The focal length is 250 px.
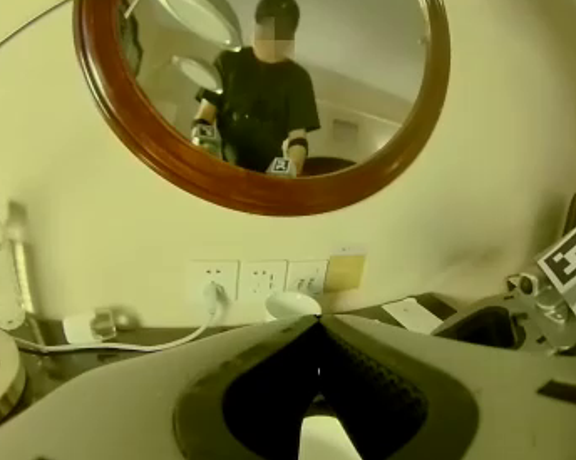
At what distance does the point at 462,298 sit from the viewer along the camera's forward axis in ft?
2.762

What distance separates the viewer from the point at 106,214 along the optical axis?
382mm

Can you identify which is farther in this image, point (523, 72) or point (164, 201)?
point (523, 72)

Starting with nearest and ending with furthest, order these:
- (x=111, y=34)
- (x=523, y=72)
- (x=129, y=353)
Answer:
1. (x=111, y=34)
2. (x=129, y=353)
3. (x=523, y=72)

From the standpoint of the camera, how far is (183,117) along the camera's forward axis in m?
0.362

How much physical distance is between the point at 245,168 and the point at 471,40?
0.760 meters

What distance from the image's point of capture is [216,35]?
0.239m

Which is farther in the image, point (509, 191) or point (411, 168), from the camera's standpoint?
point (509, 191)

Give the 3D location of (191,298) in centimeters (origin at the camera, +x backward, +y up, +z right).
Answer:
(-47.4, -13.3, -18.3)

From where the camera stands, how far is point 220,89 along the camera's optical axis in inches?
14.50

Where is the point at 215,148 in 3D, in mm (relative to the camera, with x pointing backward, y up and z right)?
(-391, 130, -121)

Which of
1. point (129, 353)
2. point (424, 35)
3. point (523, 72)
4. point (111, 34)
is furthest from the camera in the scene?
point (523, 72)

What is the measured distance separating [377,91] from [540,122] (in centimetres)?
102.9

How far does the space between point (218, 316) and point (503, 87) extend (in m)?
1.103

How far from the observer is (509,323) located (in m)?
0.185

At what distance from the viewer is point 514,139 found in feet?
2.292

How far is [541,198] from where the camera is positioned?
37.05 inches

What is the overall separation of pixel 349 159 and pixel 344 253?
0.695 ft

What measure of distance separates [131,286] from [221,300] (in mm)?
169

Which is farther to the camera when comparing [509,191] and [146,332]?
[509,191]

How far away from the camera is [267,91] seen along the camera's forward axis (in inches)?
15.37

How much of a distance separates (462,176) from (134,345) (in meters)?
0.894

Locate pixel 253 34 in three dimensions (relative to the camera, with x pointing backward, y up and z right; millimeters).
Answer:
(-353, 330, -67)
